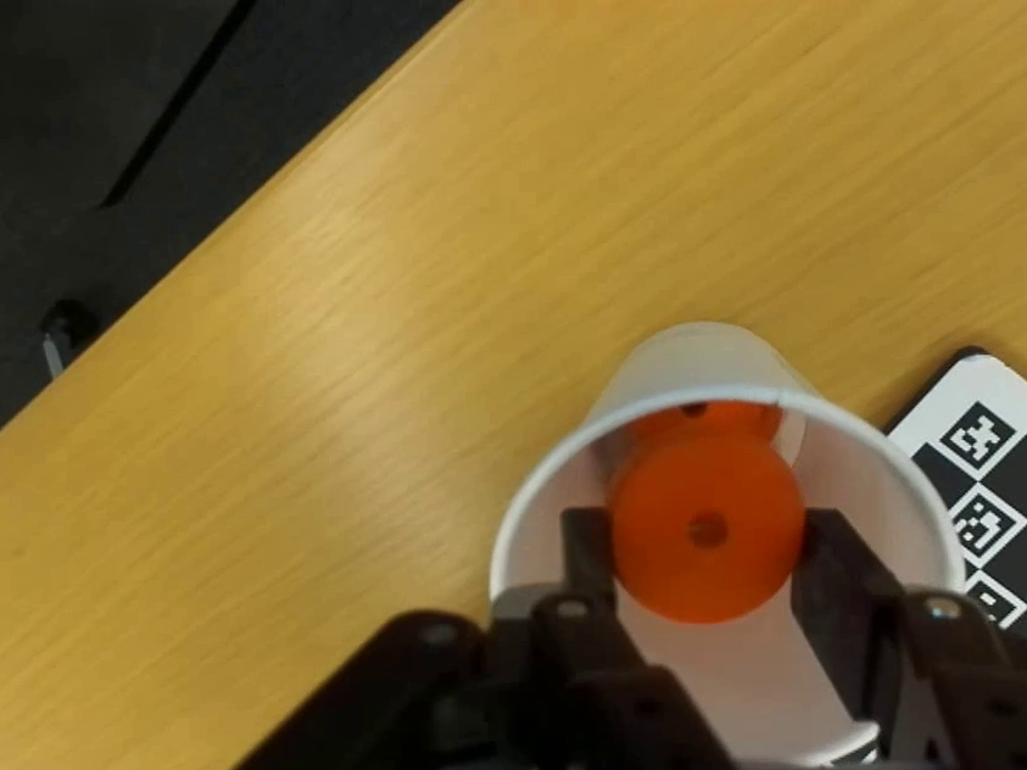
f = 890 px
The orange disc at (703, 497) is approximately 0.034 m in width.
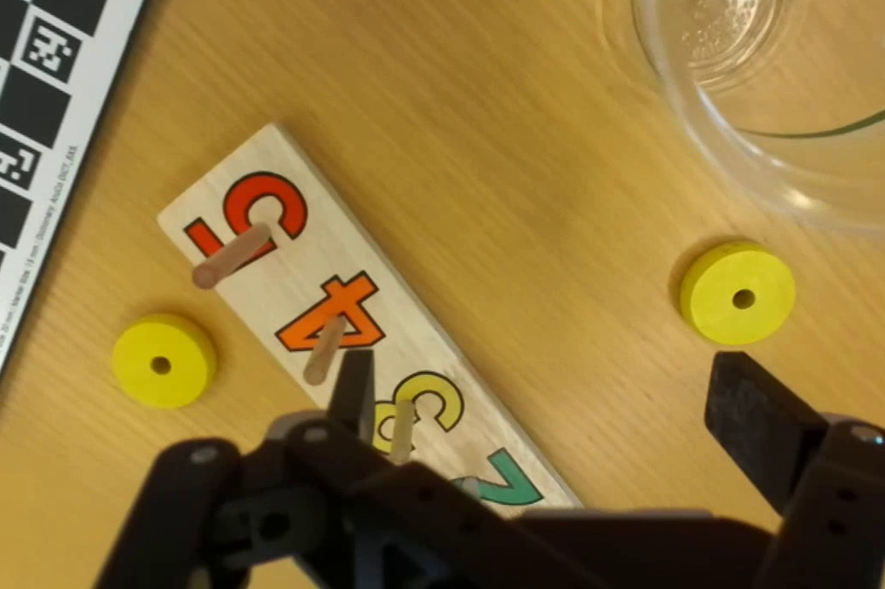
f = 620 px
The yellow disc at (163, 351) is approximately 0.036 m in width.
